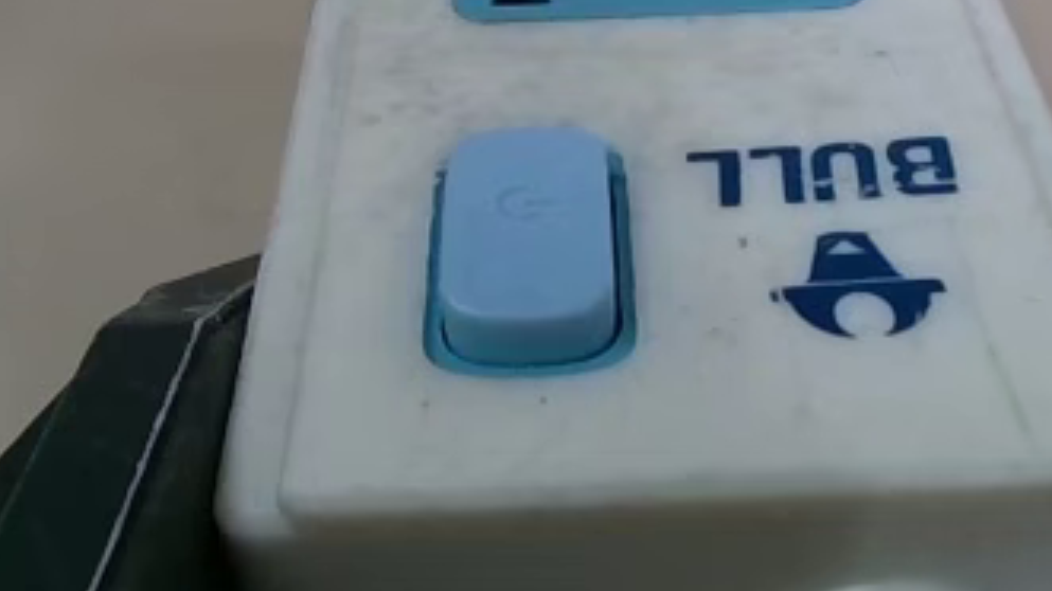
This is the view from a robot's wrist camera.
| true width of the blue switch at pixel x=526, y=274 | 1.1 centimeters |
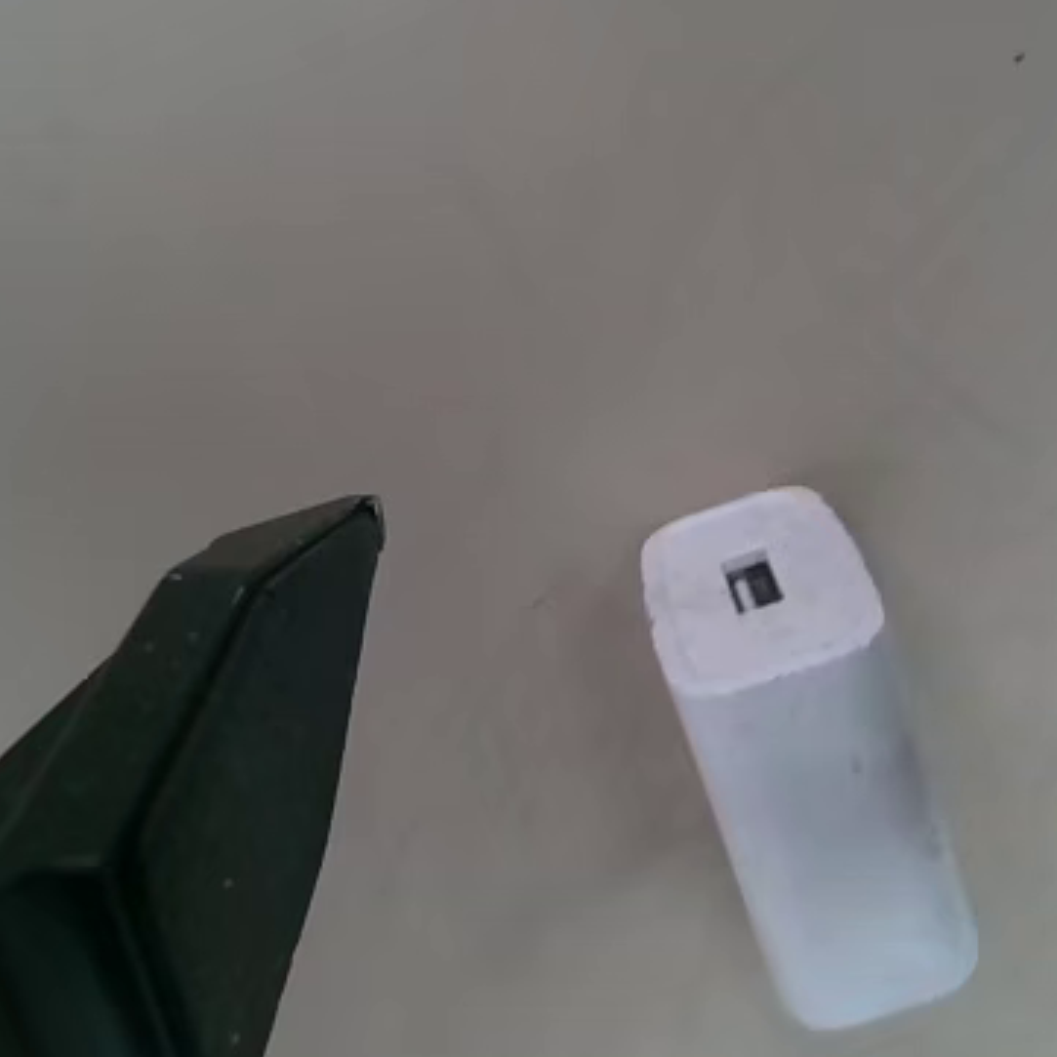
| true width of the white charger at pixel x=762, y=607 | 2.2 centimeters |
